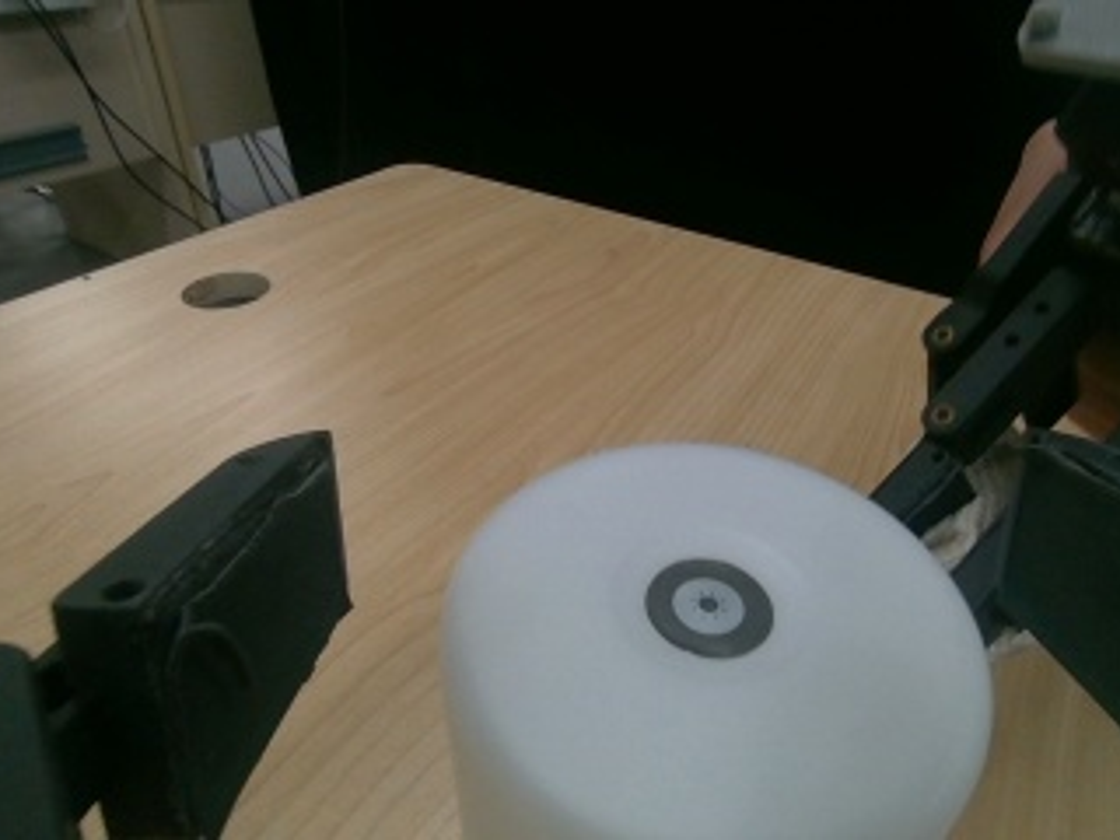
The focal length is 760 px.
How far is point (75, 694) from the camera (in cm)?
6.0
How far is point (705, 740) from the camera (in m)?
0.098
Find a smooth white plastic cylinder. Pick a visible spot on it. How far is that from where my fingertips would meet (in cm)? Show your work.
Where the fingertips would meet: pixel (653, 470), depth ≈ 11.4 cm
Smooth white plastic cylinder: pixel (719, 666), depth ≈ 10.7 cm
Forward = object depth - fingertip depth = 10.7 - 11.4 = -0.7 cm
Right of the fingertips ≈ 0.9 cm
Down from the fingertips ≈ 2.7 cm
Total distance = √(forward² + right² + down²) = √((-0.7)² + 0.9² + 2.7²) = 2.9 cm
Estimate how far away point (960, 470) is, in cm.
17.5
